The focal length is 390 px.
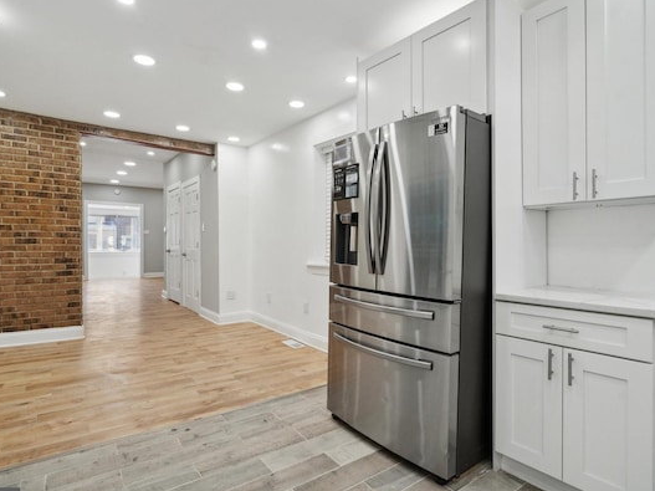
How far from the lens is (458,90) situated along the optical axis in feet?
6.96

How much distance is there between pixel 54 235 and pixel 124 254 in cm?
792

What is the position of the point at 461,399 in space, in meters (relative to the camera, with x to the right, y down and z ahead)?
(0.66, 0.75, 1.86)

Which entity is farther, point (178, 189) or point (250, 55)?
point (178, 189)

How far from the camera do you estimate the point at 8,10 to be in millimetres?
2446

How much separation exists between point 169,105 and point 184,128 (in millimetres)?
831

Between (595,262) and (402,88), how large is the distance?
152 centimetres

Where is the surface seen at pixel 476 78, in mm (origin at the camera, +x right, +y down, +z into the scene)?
(786, -875, 2032)

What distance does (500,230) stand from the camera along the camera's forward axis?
2.00m

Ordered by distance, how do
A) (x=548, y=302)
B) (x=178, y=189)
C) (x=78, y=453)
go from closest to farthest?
1. (x=548, y=302)
2. (x=78, y=453)
3. (x=178, y=189)

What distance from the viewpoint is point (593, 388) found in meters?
1.59

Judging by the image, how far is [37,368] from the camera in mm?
3527

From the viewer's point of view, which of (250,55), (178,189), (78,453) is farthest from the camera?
(178,189)

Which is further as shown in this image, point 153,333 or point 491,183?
point 153,333

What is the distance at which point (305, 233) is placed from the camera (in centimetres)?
447

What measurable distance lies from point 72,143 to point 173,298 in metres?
3.54

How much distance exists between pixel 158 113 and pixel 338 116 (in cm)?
204

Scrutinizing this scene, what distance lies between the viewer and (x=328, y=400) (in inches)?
99.6

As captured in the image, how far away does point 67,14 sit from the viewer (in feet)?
8.13

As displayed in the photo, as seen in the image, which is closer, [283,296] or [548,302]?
[548,302]

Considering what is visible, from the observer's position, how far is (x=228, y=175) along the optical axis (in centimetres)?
558

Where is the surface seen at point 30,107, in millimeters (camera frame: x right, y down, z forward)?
(-3171, -1472, 4179)

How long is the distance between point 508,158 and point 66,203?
475 centimetres
